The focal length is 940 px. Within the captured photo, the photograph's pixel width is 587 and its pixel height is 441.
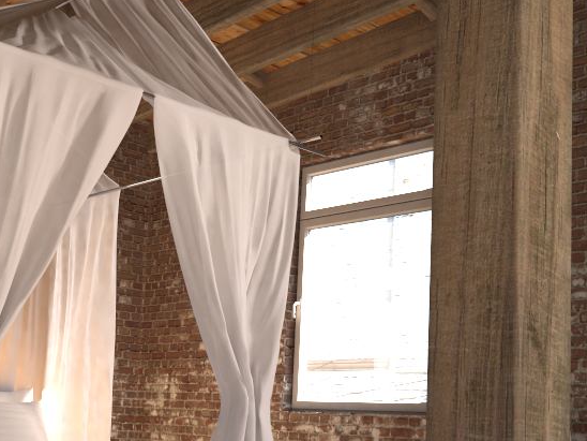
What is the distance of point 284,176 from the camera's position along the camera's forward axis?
4390 mm

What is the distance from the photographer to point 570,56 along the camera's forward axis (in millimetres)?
2860

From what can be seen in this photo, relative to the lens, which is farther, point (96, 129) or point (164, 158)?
point (164, 158)

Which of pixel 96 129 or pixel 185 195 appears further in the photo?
pixel 185 195

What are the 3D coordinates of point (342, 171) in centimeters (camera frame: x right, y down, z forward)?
(34, -35, 682)

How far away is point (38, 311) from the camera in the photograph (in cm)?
591

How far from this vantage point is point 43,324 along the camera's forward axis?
5.92 metres

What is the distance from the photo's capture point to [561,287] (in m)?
2.69

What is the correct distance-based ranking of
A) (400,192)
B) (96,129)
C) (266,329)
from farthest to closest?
(400,192) → (266,329) → (96,129)

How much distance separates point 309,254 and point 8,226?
3745 millimetres

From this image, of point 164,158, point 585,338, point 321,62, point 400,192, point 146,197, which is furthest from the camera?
point 146,197

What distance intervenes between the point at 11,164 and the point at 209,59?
122 centimetres

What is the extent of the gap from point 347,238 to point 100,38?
283 cm

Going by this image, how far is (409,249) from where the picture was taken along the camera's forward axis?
20.5ft

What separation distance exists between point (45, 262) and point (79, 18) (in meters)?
1.53

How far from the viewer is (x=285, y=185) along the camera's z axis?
14.4 ft

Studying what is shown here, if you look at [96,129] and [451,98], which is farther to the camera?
[96,129]

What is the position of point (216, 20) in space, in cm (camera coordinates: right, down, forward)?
(-48, -123, 597)

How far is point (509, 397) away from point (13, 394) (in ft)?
13.0

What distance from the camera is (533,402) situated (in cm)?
252

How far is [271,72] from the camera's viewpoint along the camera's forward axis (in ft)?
24.0

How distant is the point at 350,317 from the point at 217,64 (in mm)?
2709

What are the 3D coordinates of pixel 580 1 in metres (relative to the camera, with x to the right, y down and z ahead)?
(1.63, -1.24, 5.63)
